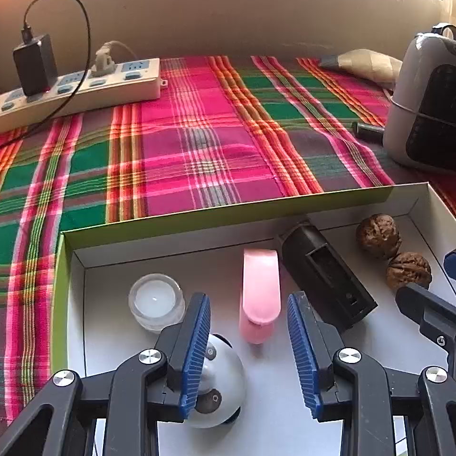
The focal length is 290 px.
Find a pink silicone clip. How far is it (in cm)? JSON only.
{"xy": [261, 300], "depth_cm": 13.1}
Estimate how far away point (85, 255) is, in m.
0.147
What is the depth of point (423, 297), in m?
0.118
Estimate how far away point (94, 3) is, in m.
0.316
